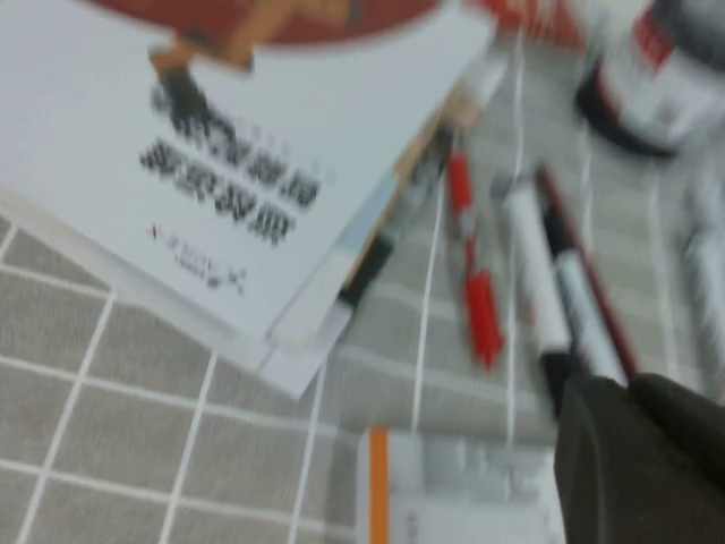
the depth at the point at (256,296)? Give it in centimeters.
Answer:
29.8 cm
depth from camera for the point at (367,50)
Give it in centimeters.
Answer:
40.7 cm
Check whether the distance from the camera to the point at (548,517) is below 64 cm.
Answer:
yes
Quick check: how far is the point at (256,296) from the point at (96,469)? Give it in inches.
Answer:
3.6 in
